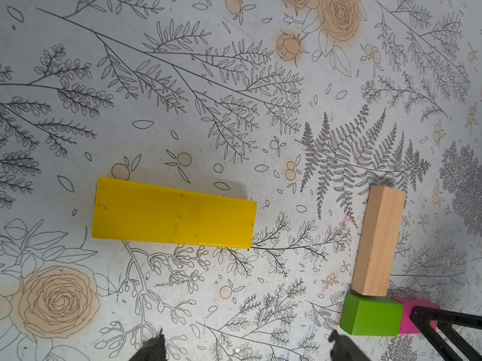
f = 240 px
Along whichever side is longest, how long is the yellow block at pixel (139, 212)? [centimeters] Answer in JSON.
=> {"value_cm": 8.9}
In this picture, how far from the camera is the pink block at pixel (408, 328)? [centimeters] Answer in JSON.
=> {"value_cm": 23.2}
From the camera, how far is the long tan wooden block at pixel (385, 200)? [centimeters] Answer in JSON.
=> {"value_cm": 19.9}
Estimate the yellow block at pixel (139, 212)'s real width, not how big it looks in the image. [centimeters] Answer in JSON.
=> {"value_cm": 2.8}
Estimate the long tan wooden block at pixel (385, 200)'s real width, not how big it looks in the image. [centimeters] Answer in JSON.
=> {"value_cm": 3.0}
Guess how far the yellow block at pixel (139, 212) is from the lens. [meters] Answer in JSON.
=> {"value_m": 0.128}
